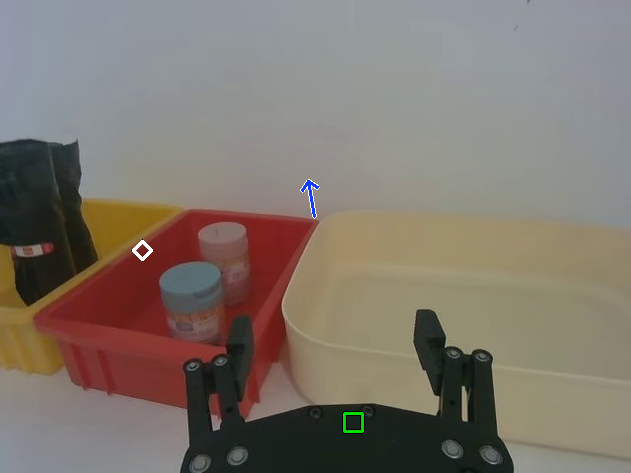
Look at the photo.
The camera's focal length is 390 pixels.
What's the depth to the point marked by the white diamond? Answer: 384 millimetres.
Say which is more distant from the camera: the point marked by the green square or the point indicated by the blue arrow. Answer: The point indicated by the blue arrow.
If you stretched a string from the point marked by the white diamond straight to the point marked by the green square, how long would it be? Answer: 331 millimetres.
